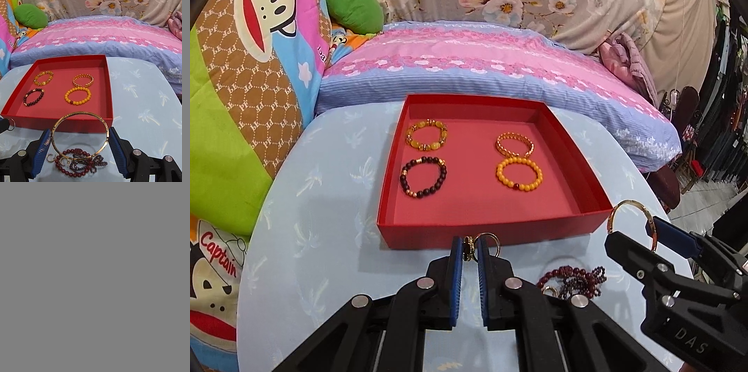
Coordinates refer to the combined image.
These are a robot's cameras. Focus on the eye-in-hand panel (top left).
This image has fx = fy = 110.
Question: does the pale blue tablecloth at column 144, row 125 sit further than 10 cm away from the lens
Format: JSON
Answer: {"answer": true}

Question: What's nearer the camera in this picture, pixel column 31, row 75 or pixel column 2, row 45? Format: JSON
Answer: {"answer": "pixel column 31, row 75"}

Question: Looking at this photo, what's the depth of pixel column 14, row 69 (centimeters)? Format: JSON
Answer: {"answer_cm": 45.0}

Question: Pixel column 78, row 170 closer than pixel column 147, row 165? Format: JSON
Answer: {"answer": false}

